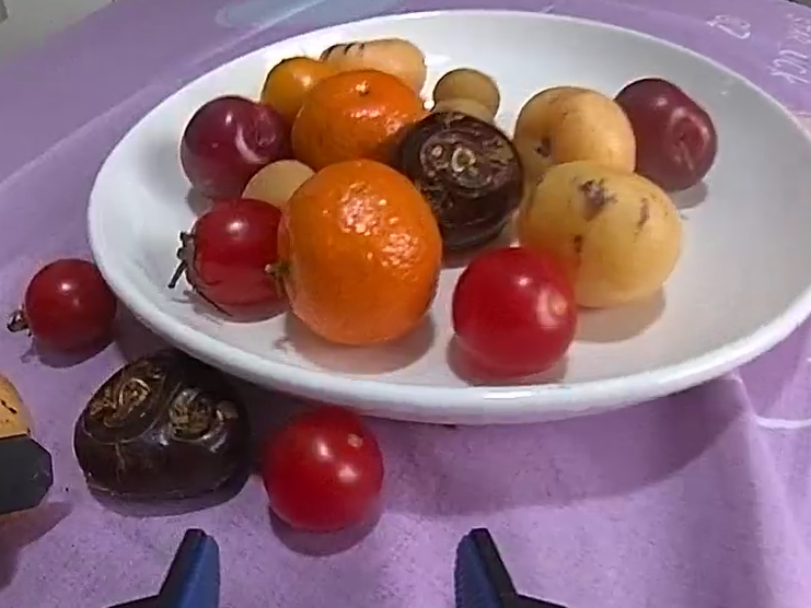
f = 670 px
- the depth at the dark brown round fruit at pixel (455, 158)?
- Approximately 18.9 cm
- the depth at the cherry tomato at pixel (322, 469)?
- Approximately 14.1 cm
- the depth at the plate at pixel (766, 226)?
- Approximately 18.0 cm
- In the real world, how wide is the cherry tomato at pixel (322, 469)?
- Approximately 2.6 cm
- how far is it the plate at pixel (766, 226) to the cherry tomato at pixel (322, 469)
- Approximately 16.2 cm
